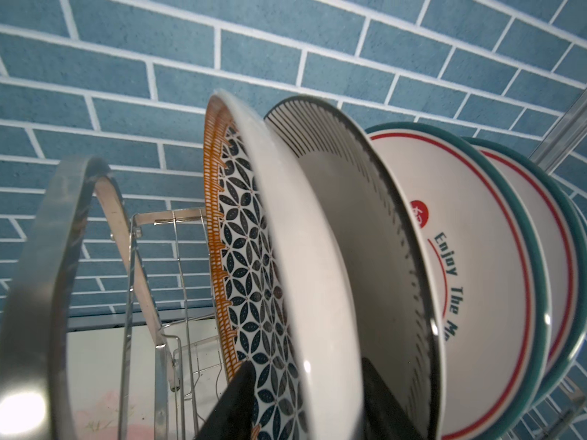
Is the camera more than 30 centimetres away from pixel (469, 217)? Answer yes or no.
No

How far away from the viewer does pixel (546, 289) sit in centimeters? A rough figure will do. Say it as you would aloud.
Ten centimetres

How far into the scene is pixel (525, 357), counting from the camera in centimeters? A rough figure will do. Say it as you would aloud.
Ten centimetres

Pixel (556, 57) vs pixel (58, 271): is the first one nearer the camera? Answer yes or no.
No

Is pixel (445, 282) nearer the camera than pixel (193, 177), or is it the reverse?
Pixel (445, 282)

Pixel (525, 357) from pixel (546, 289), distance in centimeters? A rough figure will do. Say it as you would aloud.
Three centimetres

